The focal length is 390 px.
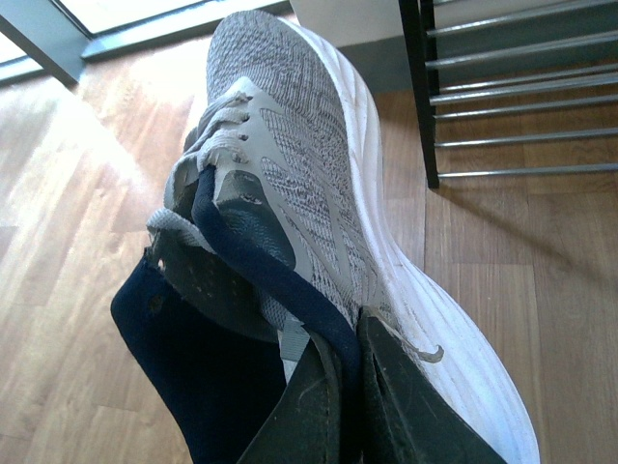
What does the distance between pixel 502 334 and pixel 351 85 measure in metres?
0.469

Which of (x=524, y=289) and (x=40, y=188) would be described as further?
(x=40, y=188)

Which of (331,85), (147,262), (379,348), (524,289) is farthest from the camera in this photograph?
(524,289)

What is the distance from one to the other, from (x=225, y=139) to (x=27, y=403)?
3.220 feet

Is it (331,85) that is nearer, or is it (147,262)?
(147,262)

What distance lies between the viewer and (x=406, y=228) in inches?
25.12

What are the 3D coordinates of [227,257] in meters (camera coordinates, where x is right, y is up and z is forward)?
(-0.020, -0.005, 0.093)

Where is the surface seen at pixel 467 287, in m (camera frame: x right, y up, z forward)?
(0.235, -0.074, 0.567)

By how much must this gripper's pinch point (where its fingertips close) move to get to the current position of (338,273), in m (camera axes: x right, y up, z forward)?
(-0.001, 0.011, 0.006)

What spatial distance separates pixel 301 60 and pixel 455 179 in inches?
21.02

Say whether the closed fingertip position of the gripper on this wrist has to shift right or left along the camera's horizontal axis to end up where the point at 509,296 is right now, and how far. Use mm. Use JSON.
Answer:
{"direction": "right", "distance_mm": 276}

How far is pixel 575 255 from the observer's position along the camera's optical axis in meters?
0.538

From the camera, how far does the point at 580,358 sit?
48.8 centimetres

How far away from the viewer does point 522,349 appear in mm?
513

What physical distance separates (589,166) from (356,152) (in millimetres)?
581

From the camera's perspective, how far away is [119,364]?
752 mm

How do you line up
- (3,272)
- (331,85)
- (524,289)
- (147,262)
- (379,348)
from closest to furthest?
1. (379,348)
2. (147,262)
3. (331,85)
4. (524,289)
5. (3,272)

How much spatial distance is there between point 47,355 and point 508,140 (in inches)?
40.59

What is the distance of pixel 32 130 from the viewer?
1.318 meters

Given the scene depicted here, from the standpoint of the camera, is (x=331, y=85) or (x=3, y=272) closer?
(x=331, y=85)

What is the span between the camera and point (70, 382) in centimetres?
79.0

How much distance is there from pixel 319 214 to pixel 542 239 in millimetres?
558

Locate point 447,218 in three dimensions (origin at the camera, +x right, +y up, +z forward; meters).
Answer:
(0.224, 0.030, 0.621)

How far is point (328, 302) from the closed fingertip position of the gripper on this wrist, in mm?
17

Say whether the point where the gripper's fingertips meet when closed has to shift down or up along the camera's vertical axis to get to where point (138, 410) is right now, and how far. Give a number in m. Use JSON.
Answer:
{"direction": "down", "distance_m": 0.290}

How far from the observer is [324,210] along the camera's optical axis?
0.402 ft

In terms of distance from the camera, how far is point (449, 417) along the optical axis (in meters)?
0.062
